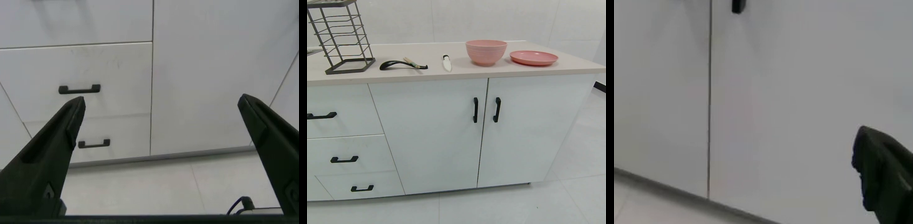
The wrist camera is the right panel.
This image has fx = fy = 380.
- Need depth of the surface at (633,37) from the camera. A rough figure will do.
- 0.57 m
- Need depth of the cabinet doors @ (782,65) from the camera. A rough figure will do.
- 0.53 m
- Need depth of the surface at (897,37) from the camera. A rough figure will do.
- 0.47 m
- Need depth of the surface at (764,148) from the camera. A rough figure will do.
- 0.65 m
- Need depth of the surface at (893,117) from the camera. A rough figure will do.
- 0.54 m
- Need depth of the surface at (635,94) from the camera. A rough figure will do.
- 0.65 m
